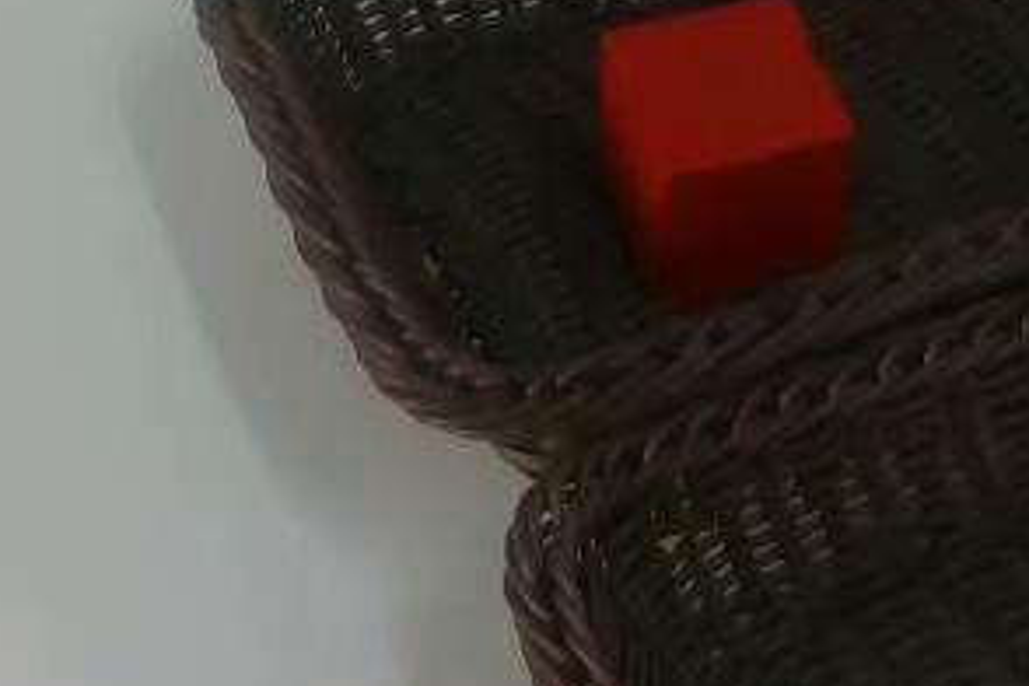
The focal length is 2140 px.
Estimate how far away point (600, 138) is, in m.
0.58
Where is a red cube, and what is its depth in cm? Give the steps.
Pixel: (729, 127)
Endpoints: (612, 177), (850, 117)
Size in pixels = √((850 - 612)² + (177 - 117)²) = 245 px
Actual size ≈ 5.9 cm
Distance = focal length × actual size / size in pixels = 2140 × 5.9 / 245 = 51.5 cm
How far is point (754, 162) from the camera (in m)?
0.50
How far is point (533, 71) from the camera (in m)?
0.60
